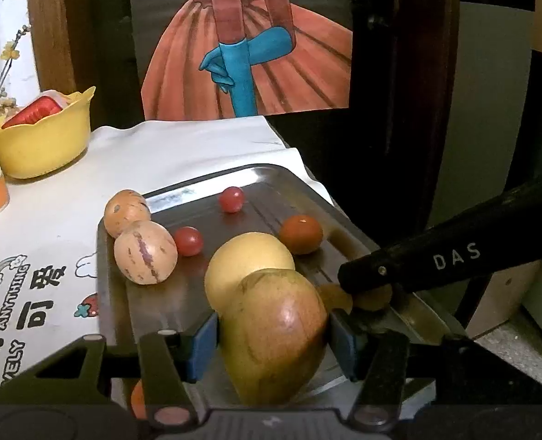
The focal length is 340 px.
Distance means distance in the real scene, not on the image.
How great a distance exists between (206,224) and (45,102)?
340 millimetres

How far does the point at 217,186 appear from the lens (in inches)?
14.45

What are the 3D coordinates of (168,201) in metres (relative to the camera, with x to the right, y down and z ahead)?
(-0.108, -0.020, 0.348)

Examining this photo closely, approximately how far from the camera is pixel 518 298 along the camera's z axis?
2.767 feet

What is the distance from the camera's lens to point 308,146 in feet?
3.385

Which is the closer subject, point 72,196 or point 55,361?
point 55,361

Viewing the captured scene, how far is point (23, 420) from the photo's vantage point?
0.045 meters

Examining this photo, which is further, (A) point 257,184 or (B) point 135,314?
(A) point 257,184

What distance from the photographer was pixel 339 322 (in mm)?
125

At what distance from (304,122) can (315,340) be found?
0.924 meters

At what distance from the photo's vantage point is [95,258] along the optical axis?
0.284 metres

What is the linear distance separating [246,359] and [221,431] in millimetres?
78

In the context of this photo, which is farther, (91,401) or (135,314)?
(135,314)

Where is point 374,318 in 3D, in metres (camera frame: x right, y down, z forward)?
(0.068, 0.065, 0.211)

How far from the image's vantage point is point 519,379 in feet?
0.192

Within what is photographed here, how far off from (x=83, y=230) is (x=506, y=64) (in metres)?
0.786

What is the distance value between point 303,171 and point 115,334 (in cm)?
28.7

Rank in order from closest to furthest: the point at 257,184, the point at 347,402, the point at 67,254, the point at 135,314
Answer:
the point at 347,402, the point at 135,314, the point at 67,254, the point at 257,184

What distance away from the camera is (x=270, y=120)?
95.1 centimetres

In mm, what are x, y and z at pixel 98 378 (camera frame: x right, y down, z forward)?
(-42, 38, 68)

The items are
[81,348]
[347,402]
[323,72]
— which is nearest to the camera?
[81,348]

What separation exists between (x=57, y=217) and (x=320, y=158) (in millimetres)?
851

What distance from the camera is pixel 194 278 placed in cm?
25.7
